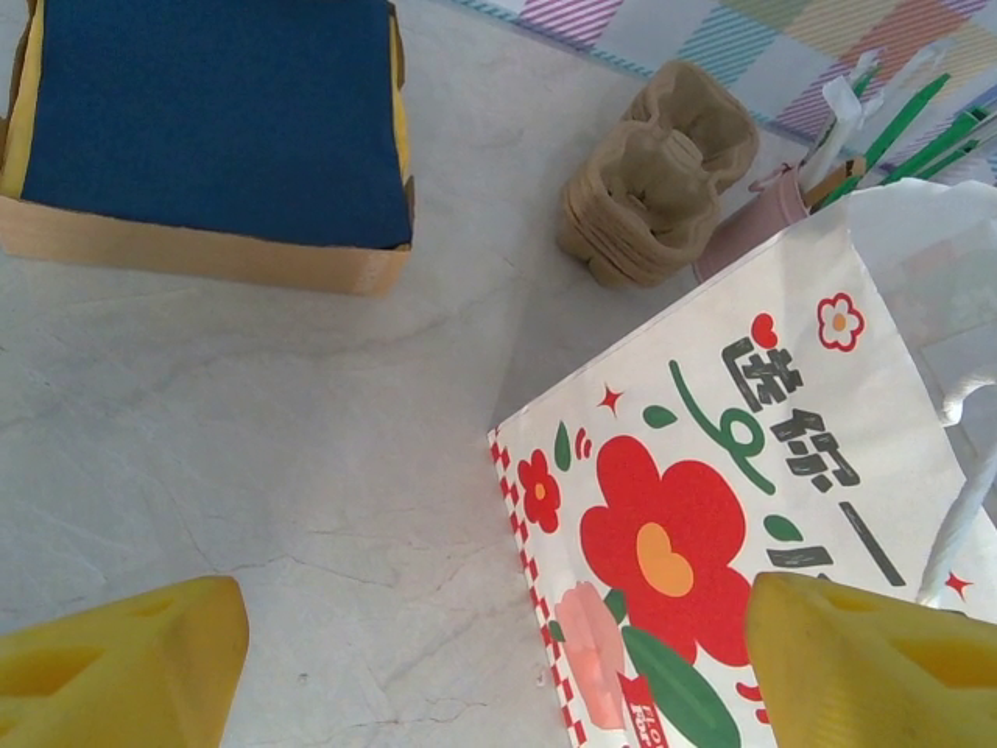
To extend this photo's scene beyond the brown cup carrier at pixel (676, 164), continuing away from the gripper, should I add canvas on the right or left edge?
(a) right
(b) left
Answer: (a)
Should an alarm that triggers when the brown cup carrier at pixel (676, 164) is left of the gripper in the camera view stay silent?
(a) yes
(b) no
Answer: (a)
